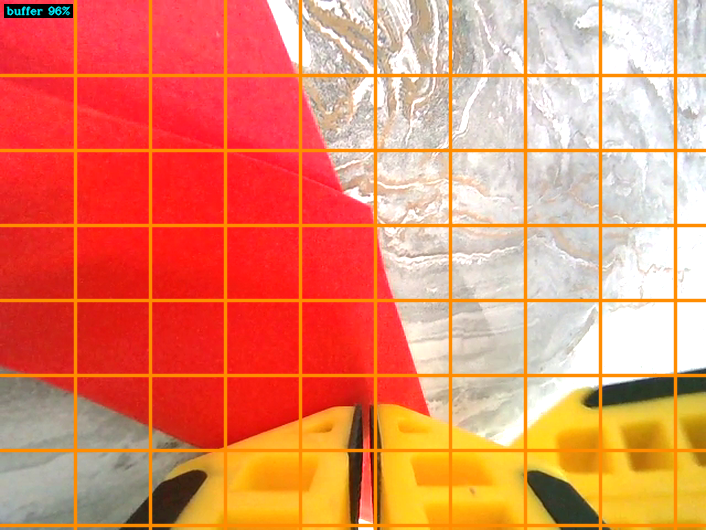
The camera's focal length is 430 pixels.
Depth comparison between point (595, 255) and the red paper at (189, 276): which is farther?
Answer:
point (595, 255)
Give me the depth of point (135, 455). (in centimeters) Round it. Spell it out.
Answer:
seven centimetres
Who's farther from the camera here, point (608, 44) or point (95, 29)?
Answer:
point (608, 44)
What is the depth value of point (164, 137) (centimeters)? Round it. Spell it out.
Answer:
six centimetres
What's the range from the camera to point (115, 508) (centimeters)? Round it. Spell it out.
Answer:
seven centimetres
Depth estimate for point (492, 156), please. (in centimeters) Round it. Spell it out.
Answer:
eleven centimetres
